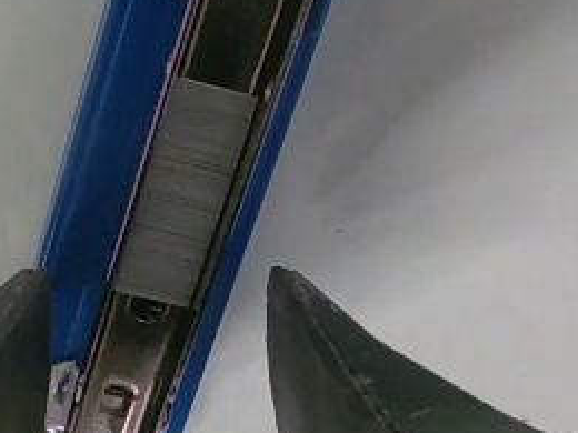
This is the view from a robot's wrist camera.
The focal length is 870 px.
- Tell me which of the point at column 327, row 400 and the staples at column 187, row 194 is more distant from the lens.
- the staples at column 187, row 194
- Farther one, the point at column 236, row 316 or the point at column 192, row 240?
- the point at column 236, row 316
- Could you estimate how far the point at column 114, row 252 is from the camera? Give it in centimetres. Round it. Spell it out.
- thirteen centimetres
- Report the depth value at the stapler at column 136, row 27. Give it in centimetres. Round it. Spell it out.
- twelve centimetres
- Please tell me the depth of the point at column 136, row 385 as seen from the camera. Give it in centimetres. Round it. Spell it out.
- fourteen centimetres
